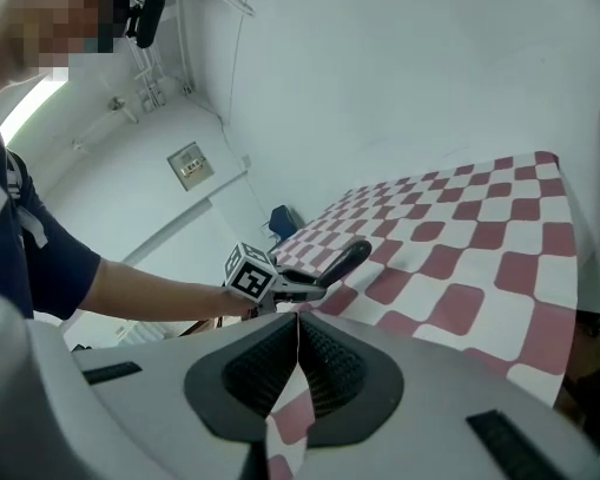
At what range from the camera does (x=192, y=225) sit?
2262 mm

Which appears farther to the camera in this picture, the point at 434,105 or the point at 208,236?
the point at 208,236

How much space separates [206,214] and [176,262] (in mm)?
827

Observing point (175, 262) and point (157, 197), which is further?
point (175, 262)

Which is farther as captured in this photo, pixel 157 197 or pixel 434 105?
pixel 157 197

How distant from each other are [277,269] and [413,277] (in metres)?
0.27

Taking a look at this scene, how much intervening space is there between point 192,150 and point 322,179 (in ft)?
6.51

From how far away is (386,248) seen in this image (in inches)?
16.98

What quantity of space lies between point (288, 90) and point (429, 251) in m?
1.16

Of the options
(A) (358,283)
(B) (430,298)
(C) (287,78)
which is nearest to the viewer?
(B) (430,298)

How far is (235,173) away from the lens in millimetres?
2334

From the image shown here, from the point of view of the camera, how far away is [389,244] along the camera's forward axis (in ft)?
1.43

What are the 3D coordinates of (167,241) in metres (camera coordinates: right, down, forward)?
(-1.834, 0.044, 2.152)

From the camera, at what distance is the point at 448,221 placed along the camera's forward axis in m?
0.36

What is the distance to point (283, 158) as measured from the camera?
5.031ft

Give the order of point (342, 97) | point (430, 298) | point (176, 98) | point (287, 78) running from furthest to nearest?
point (176, 98) > point (287, 78) > point (342, 97) > point (430, 298)

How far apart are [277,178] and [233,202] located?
0.85 metres

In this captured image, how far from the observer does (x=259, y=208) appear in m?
2.56

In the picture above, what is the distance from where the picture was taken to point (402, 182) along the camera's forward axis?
2.338 ft

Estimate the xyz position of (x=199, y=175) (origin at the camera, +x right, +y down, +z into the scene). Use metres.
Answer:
(-1.386, -0.876, 2.163)

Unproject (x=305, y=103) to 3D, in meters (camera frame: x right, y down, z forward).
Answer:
(0.035, -0.801, 0.874)

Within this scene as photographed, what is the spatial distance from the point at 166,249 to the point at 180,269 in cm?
34.8

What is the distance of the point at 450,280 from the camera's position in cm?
25.0
